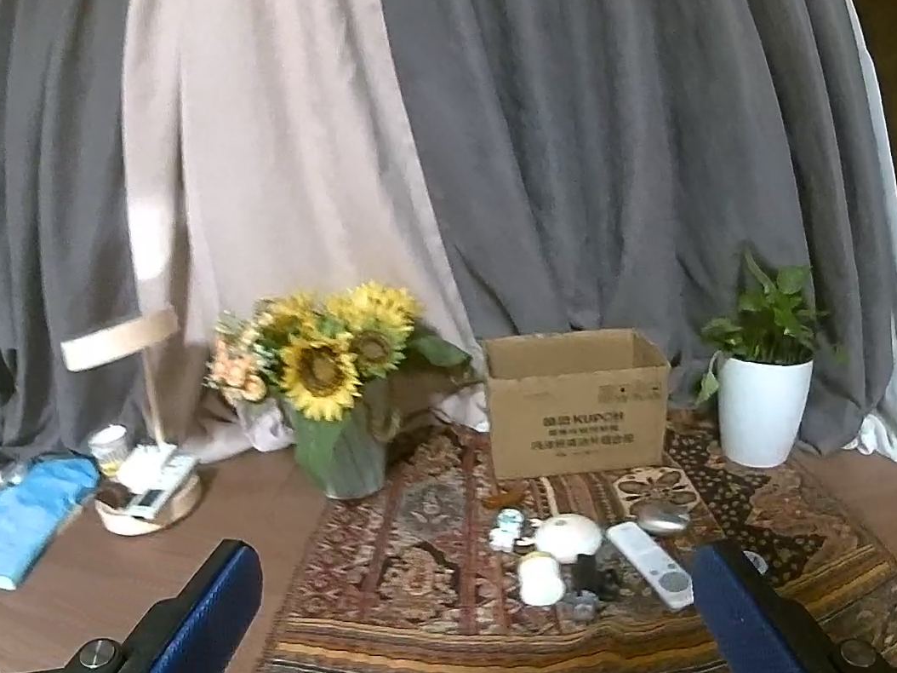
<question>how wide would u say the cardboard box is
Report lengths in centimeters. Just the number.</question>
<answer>22.4</answer>
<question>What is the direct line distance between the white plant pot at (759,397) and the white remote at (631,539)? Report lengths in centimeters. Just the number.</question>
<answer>25.5</answer>
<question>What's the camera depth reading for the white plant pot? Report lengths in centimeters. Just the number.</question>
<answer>59.2</answer>
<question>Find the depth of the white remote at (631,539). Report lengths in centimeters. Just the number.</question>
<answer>51.7</answer>
